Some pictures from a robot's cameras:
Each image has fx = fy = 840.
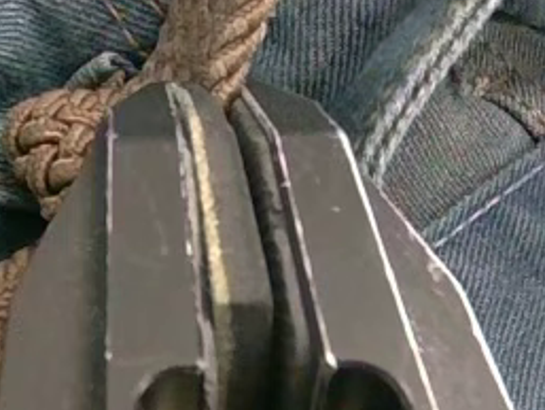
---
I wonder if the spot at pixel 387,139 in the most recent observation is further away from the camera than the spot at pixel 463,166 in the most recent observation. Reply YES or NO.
NO
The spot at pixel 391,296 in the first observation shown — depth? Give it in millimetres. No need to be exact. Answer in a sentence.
From the lens, the spot at pixel 391,296 in the first observation shown is about 63 millimeters away.
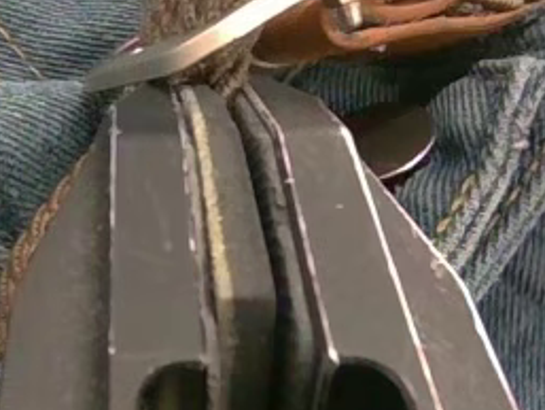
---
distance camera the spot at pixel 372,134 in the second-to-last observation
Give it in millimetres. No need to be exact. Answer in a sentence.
By my estimate, the spot at pixel 372,134 in the second-to-last observation is 103 millimeters from the camera.
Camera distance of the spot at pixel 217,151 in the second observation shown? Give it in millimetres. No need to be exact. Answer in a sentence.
The range from the camera to the spot at pixel 217,151 in the second observation shown is 73 millimeters.
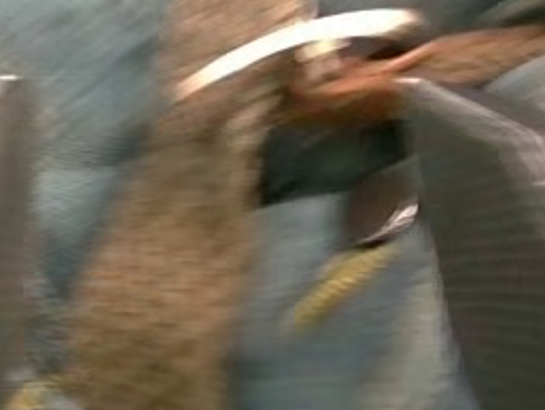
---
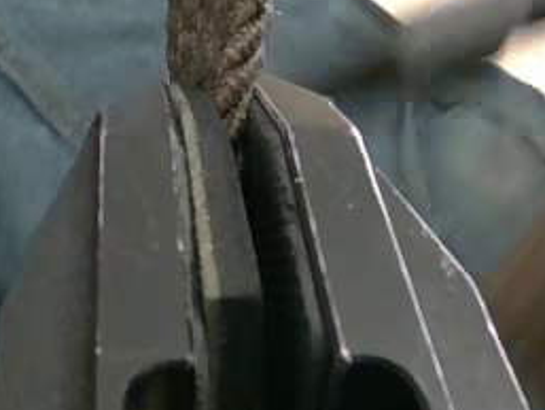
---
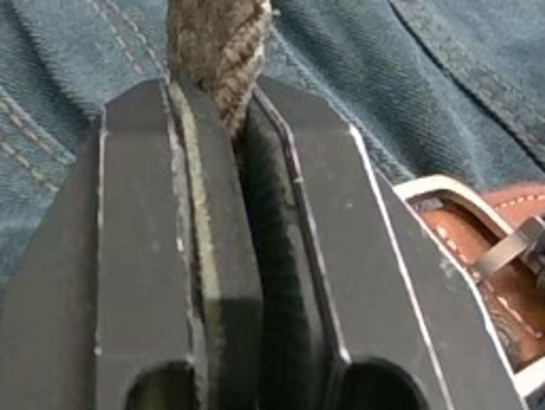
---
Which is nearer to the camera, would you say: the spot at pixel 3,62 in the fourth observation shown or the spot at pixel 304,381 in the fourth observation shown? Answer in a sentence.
Of the spot at pixel 3,62 in the fourth observation shown and the spot at pixel 304,381 in the fourth observation shown, the camera is closer to the spot at pixel 304,381 in the fourth observation shown.
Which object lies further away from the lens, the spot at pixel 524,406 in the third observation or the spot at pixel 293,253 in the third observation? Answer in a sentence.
In terms of distance to the camera, between the spot at pixel 524,406 in the third observation and the spot at pixel 293,253 in the third observation the larger belongs to the spot at pixel 293,253 in the third observation.
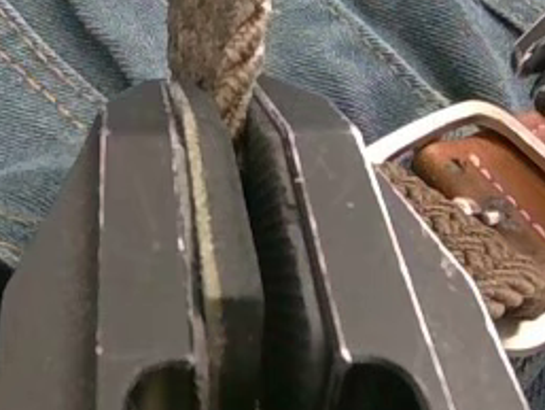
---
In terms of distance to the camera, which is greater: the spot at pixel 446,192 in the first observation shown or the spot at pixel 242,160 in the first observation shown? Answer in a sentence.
Ranking the spot at pixel 446,192 in the first observation shown and the spot at pixel 242,160 in the first observation shown by depth, the farther comes out as the spot at pixel 446,192 in the first observation shown.
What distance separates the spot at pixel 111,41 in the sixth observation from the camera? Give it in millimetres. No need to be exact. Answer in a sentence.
Along the camera's viewing axis, the spot at pixel 111,41 in the sixth observation is 175 millimeters out.
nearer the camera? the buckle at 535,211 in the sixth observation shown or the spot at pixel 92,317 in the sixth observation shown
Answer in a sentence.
From the camera's viewpoint, the closer of the buckle at 535,211 in the sixth observation shown and the spot at pixel 92,317 in the sixth observation shown is the spot at pixel 92,317 in the sixth observation shown.
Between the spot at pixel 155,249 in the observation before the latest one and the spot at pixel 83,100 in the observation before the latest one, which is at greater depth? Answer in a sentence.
Between the spot at pixel 83,100 in the observation before the latest one and the spot at pixel 155,249 in the observation before the latest one, the one that lies farther from the camera is the spot at pixel 83,100 in the observation before the latest one.
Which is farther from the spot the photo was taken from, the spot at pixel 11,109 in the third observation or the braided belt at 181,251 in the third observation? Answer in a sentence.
Comparing the braided belt at 181,251 in the third observation and the spot at pixel 11,109 in the third observation, the more distant object is the braided belt at 181,251 in the third observation.
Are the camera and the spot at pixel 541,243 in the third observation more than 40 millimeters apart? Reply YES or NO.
YES
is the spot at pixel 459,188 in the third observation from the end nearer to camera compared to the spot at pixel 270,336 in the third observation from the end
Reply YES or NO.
NO
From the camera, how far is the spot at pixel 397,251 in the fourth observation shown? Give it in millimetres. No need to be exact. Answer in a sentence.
The spot at pixel 397,251 in the fourth observation shown sits 67 millimeters from the camera.
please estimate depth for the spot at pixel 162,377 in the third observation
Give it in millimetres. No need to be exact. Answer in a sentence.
Along the camera's viewing axis, the spot at pixel 162,377 in the third observation is 124 millimeters out.
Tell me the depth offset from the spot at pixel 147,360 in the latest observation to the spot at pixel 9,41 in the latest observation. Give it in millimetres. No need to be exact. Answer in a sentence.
The additional distance from the camera to the spot at pixel 9,41 in the latest observation, beyond the spot at pixel 147,360 in the latest observation, is 110 millimeters.
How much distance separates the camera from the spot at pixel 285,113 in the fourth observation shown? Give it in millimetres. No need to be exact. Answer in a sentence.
The camera's distance to the spot at pixel 285,113 in the fourth observation shown comes out to 77 millimeters.
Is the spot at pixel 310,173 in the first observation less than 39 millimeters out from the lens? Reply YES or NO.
NO
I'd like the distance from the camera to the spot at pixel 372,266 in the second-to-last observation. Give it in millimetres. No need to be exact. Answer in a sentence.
The spot at pixel 372,266 in the second-to-last observation lies at roughly 66 millimeters from the camera.
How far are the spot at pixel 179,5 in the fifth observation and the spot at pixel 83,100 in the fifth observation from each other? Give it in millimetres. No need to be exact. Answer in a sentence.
The spot at pixel 83,100 in the fifth observation lies at a distance from the spot at pixel 179,5 in the fifth observation of about 87 millimeters.
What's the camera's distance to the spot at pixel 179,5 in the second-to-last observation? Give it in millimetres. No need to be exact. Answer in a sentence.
In camera coordinates, the spot at pixel 179,5 in the second-to-last observation has a depth of 100 millimeters.
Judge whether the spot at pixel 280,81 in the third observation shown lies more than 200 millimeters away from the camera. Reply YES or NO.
NO
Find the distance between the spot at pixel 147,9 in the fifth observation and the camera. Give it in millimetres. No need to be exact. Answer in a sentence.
The photo places the spot at pixel 147,9 in the fifth observation at a depth of 212 millimeters.
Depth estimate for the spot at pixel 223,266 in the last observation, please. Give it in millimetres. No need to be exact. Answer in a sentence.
The spot at pixel 223,266 in the last observation lies at roughly 64 millimeters from the camera.
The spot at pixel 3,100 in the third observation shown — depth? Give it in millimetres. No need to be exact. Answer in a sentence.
Along the camera's viewing axis, the spot at pixel 3,100 in the third observation shown is 83 millimeters out.
